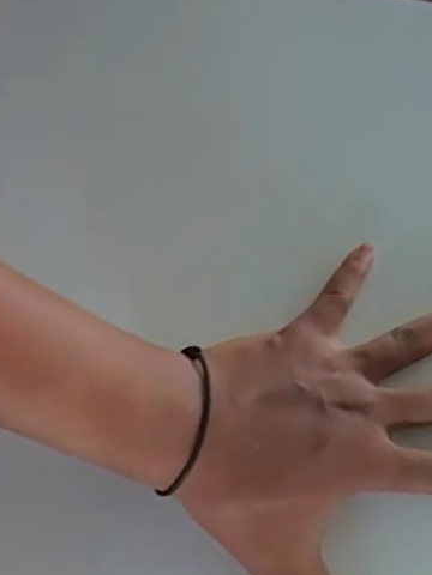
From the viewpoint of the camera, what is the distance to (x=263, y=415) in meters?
0.277

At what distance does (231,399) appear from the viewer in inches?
11.04

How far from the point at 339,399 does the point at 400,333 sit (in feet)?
0.156

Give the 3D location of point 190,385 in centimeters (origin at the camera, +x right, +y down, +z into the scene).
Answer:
(-1.0, 4.0, 27.8)

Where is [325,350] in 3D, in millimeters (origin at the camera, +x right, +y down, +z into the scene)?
(50, 29, 302)

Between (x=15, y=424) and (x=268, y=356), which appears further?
(x=268, y=356)

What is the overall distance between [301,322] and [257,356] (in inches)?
1.12

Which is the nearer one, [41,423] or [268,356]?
[41,423]

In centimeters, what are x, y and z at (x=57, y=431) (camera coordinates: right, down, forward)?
(-5.9, 5.4, 25.5)

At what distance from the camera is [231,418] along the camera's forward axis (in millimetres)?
276

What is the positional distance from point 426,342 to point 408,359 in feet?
0.039

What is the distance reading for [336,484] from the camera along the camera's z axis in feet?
0.884

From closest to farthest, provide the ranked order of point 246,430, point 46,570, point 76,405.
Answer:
point 76,405 < point 246,430 < point 46,570

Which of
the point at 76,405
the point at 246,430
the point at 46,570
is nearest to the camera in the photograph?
the point at 76,405

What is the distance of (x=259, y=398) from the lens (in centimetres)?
28.1

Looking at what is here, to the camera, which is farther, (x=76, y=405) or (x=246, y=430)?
(x=246, y=430)

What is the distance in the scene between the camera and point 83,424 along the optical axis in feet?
0.830

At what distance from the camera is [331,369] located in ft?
0.968

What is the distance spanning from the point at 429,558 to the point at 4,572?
0.187 metres

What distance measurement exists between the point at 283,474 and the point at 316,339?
66 millimetres

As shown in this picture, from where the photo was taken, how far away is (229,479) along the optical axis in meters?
0.266

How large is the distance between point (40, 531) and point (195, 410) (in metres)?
0.100

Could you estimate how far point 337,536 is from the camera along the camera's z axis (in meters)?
0.294
